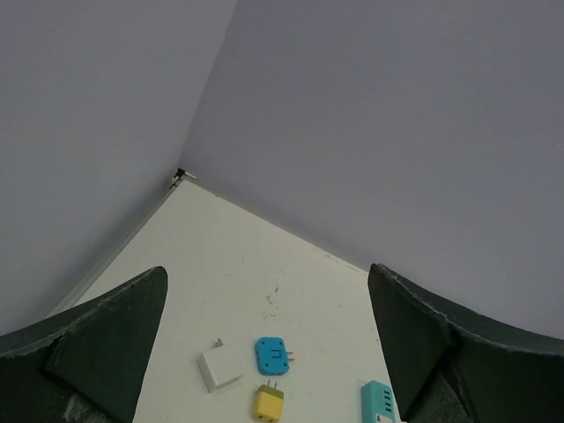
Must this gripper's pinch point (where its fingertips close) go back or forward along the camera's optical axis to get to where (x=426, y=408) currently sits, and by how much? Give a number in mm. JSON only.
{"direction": "back", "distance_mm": 56}

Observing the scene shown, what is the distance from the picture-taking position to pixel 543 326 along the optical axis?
3.234ft

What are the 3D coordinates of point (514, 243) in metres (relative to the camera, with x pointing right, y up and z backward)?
(0.564, -0.073, -0.847)

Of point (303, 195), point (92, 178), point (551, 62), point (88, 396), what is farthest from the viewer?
point (303, 195)

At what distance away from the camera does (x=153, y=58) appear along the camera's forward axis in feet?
1.55

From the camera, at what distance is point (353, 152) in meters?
0.79

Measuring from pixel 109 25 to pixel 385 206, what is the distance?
26.98 inches

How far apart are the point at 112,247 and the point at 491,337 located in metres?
0.69

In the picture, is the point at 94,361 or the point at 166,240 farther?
the point at 166,240

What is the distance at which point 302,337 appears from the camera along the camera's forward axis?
68.0 cm

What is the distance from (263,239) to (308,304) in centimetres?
19.4

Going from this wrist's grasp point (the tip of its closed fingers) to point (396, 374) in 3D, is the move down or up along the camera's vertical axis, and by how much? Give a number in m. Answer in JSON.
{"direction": "down", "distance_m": 0.030}

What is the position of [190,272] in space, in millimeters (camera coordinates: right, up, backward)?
(-190, -114, -671)

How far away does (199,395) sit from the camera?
51.7cm

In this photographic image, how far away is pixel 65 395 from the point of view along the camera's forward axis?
78 mm

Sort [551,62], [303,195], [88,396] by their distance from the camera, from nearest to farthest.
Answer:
[88,396], [551,62], [303,195]

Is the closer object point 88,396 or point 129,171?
point 88,396

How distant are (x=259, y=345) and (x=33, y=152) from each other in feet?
1.48

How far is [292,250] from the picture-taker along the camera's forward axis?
858 millimetres

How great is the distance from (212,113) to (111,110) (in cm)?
38.6

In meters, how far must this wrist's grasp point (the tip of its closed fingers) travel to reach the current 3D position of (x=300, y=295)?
0.63

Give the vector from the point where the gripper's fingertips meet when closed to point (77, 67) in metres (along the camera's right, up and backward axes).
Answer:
(-0.197, 0.168, -0.183)

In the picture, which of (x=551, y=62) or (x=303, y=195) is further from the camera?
(x=303, y=195)

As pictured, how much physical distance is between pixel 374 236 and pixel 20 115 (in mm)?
783

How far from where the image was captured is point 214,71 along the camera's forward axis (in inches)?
29.45

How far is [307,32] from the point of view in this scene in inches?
26.43

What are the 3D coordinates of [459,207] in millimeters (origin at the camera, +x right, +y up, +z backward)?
(412, 16, -819)
